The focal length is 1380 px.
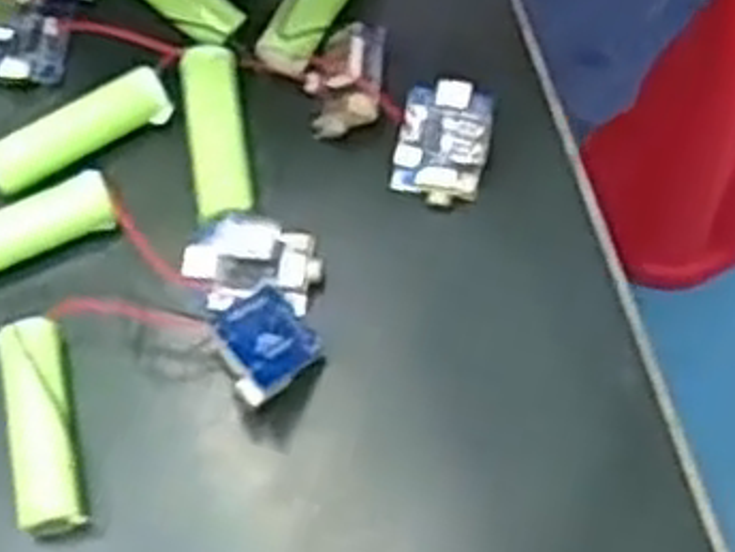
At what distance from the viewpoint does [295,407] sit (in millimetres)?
338

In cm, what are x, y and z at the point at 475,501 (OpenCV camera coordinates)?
(2.5, 5.2, 32.8)

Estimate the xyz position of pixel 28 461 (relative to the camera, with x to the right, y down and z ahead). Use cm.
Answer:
(-7.9, 4.3, 32.3)

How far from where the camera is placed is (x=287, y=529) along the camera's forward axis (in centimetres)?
32.6

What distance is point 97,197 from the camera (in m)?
0.353

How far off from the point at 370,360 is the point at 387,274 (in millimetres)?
23

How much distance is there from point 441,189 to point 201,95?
6.9 cm

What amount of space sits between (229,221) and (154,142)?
0.035m

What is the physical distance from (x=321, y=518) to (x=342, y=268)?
0.206 feet

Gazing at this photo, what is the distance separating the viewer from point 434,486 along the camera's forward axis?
0.330 meters

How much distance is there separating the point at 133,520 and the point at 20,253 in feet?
0.245

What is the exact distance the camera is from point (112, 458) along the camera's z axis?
336mm

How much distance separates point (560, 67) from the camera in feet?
2.209

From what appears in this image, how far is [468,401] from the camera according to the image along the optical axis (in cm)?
33.8

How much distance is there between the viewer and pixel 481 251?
0.353 metres

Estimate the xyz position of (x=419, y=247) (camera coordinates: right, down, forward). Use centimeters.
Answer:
(1.3, -0.8, 35.4)

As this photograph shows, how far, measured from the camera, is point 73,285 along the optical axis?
352mm
